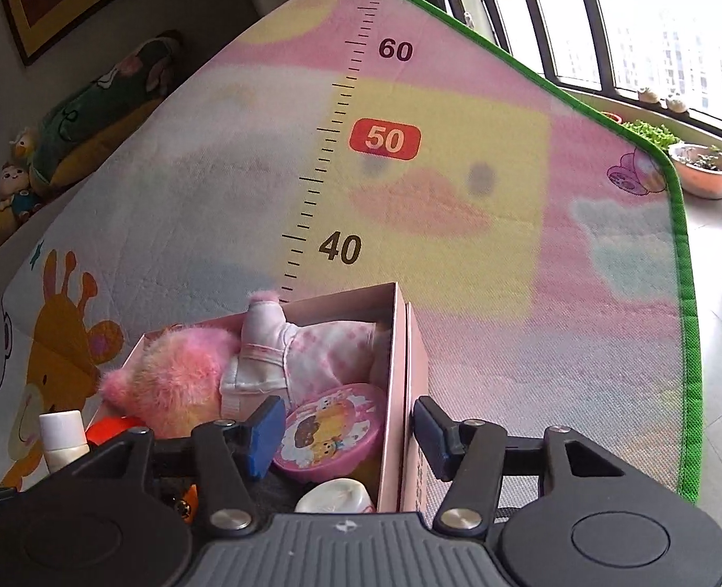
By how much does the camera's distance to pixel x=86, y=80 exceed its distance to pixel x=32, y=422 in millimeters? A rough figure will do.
About 520 millimetres.

